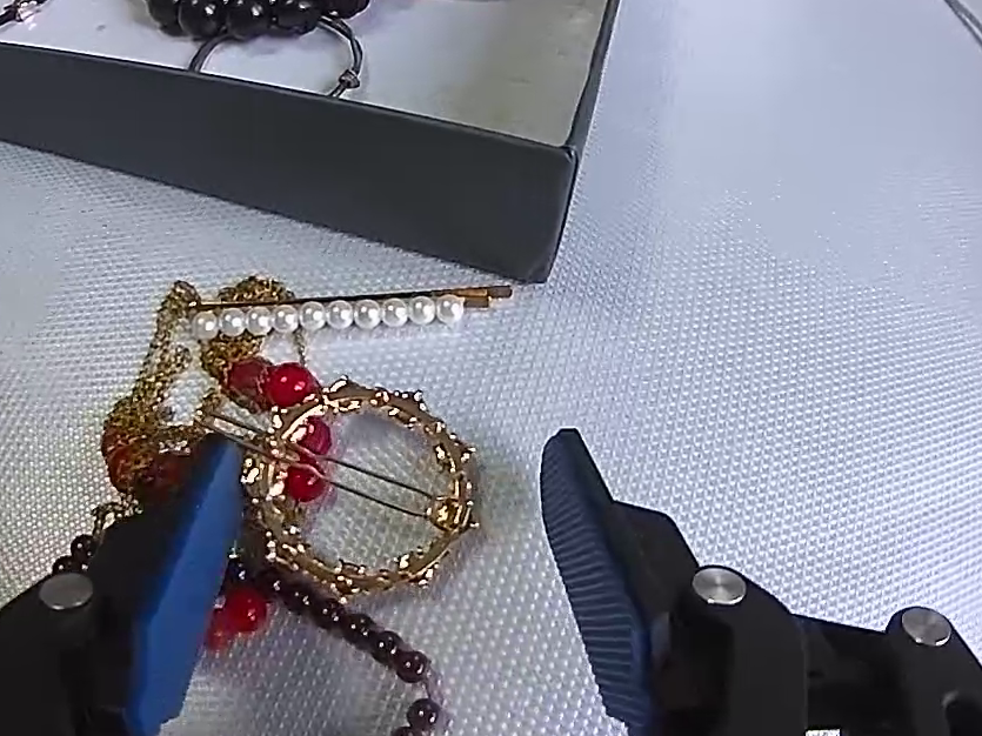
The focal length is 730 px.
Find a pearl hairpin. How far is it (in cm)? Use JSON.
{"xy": [436, 307], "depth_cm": 14.8}
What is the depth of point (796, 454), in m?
0.13
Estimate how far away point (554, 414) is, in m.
0.14
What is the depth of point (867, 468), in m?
0.12
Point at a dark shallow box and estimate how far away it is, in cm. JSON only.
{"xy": [455, 148], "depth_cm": 12.8}
